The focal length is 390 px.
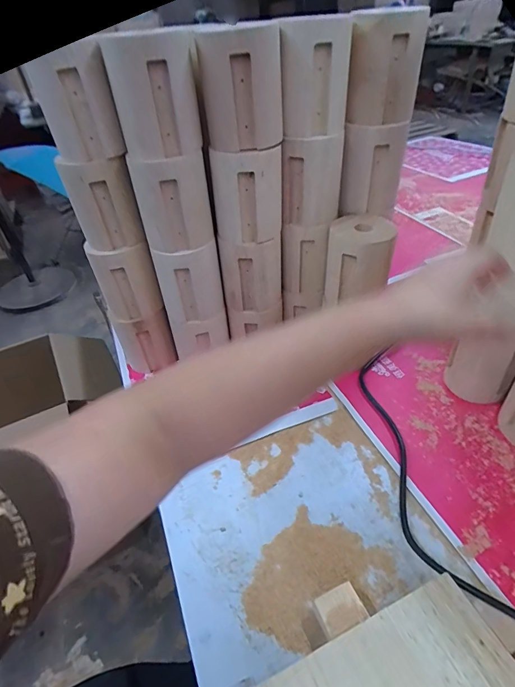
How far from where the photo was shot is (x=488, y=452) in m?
0.46

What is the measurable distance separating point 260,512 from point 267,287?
0.28 metres

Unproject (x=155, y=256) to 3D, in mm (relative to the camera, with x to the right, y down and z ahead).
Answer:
(-119, -101, 458)

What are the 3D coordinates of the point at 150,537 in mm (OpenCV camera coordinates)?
(-293, 534, 1082)

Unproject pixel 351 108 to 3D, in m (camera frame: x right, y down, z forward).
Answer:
(0.110, -0.274, 0.460)

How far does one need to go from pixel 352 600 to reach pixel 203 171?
0.45 meters

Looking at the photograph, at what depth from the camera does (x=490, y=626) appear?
1.015 feet

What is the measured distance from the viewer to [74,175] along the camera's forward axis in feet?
1.39

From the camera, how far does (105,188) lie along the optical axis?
0.43 meters

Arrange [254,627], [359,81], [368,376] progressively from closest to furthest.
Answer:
[254,627]
[359,81]
[368,376]

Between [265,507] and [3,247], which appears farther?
[3,247]

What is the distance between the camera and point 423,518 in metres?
0.40

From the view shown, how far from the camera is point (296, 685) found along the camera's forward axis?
28.7 centimetres

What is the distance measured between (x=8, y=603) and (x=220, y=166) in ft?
1.32

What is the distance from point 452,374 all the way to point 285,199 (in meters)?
0.31

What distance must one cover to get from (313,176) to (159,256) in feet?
0.66

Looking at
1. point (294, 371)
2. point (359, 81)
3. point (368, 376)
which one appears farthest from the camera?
point (368, 376)

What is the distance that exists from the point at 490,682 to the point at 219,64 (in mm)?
558

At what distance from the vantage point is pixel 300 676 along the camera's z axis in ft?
0.95

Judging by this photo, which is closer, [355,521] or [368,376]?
[355,521]

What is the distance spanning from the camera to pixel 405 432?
0.48 m

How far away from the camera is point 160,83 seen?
1.219ft

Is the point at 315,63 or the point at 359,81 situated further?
the point at 359,81
